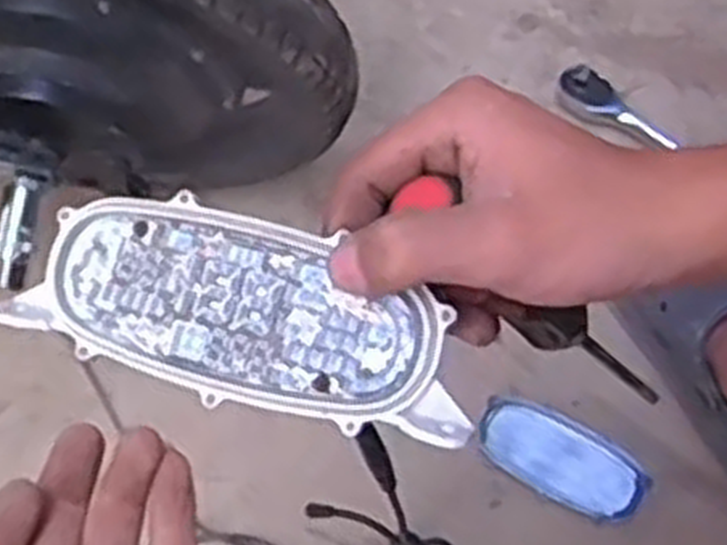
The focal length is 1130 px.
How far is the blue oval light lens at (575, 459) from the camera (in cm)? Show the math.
Opposite edges: (481, 418), (642, 504)
True size ≈ 13.4 cm
Size in the image = √((642 - 481)² + (504 - 418)²) = 183 px
Depth = focal length · true size / size in the image = 1130 · 13.4 / 183 = 82.7 cm
